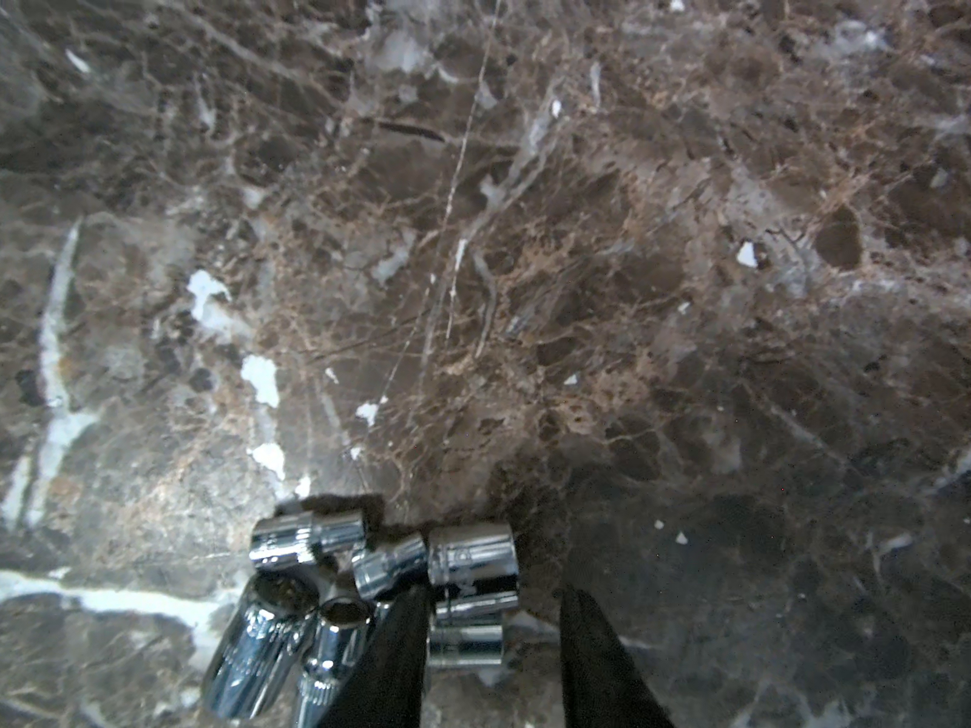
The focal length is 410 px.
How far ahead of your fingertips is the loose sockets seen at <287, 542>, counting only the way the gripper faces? 0.8 cm.
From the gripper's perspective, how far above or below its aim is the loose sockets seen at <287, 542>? 1.0 cm up.
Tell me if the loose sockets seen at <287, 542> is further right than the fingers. No.
